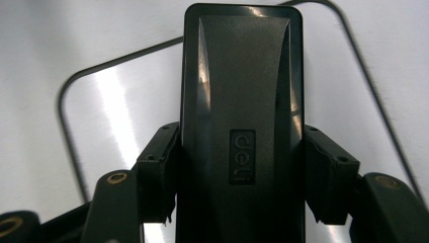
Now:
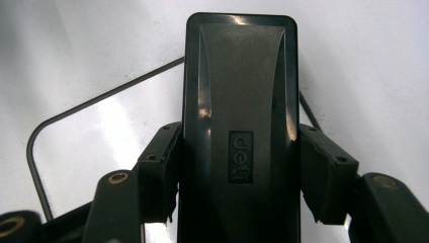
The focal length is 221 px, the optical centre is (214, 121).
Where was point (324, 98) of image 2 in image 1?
[388, 82]
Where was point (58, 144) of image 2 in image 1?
[91, 99]
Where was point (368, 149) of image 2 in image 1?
out of view
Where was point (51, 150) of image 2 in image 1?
[83, 105]
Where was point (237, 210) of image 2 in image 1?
moved
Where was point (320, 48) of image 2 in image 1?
[390, 26]
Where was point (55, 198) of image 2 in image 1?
[85, 159]
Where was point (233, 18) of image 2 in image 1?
moved
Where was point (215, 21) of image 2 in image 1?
moved
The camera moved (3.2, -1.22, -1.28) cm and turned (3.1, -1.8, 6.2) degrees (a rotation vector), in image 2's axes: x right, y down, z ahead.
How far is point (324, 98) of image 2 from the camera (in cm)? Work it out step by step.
Same point in image 1: (388, 82)
Lens distortion: small
With the camera's turn undone = (388, 82) rotated by (-3.1, 1.8, -6.2) degrees = (393, 74)
Disparity in x = 393 − 324 = 69 px
Pixels from centre = 393 − 214 = 179 px
Depth = (focal length × move right − pixels from centre × move ahead) ÷ disparity = (221 × 3.2 − 179 × (-1.28)) ÷ 69 = (707.2 − (-229.12)) ÷ 69 = 936.32 ÷ 69 = 13.6 cm
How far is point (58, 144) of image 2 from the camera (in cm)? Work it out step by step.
Same point in image 1: (91, 99)
Lens distortion: small
With the camera's turn undone = (91, 99) rotated by (-3.1, 1.8, -6.2) degrees = (99, 124)
Disparity in x = 99 − 58 = 41 px
Pixels from centre = 99 − 214 = -115 px
Depth = (focal length × move right − pixels from centre × move ahead) ÷ disparity = (221 × 3.2 − (-115) × (-1.28)) ÷ 41 = (707.2 − 147.2) ÷ 41 = 560 ÷ 41 = 13.7 cm
